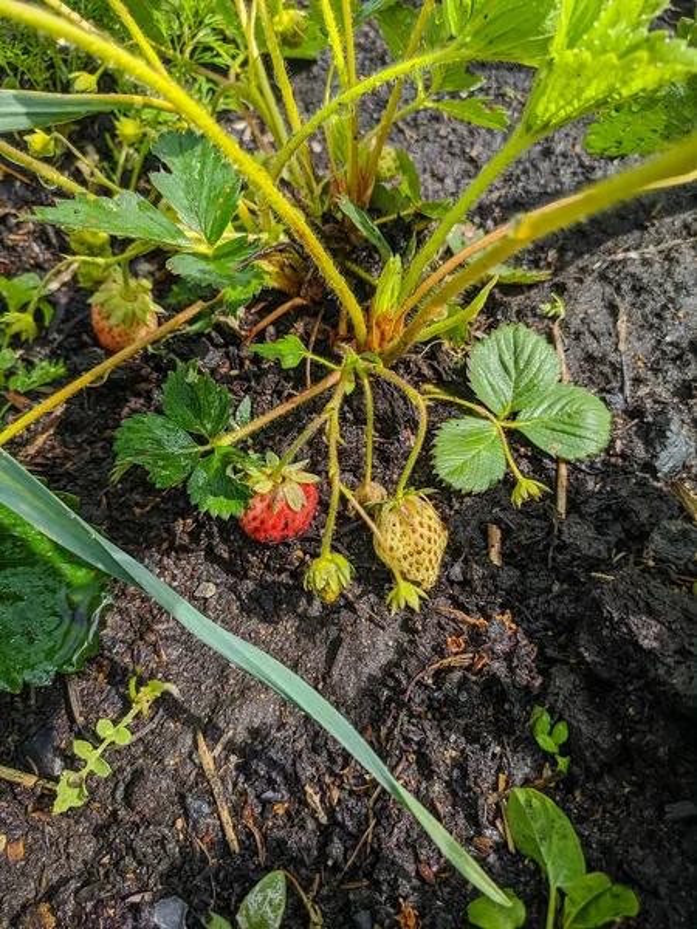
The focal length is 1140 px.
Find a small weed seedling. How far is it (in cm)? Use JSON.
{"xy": [107, 739], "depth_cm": 35.9}
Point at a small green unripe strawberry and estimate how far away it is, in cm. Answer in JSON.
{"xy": [411, 538], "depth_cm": 36.2}
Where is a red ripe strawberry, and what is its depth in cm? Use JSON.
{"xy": [279, 502], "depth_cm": 36.6}
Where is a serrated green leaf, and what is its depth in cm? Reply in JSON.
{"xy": [115, 219], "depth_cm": 33.2}
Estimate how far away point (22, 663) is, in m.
0.360
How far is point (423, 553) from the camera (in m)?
0.365
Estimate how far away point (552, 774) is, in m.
0.344
